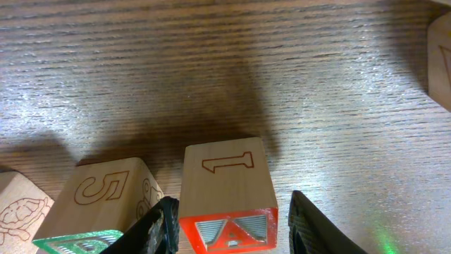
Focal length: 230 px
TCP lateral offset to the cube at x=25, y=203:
left 8 cm
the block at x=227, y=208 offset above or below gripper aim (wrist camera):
up 2 cm
